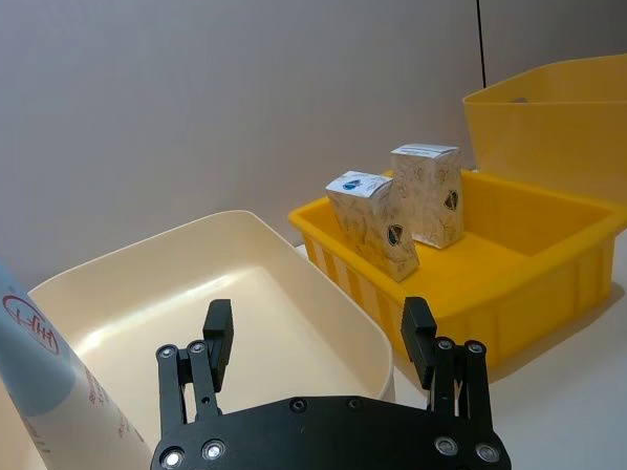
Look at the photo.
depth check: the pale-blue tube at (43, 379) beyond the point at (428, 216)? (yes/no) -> no
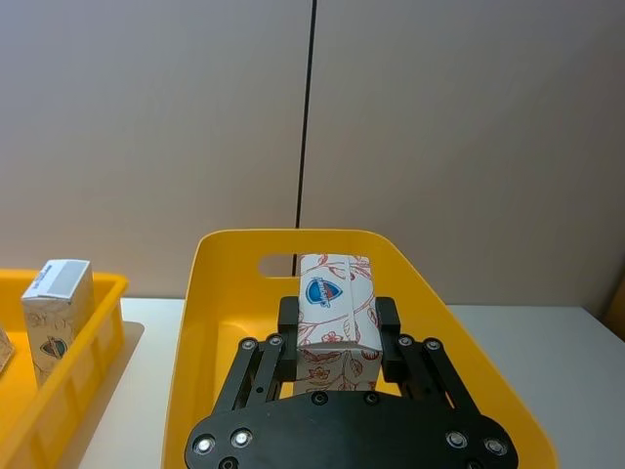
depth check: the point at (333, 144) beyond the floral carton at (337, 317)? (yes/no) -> yes
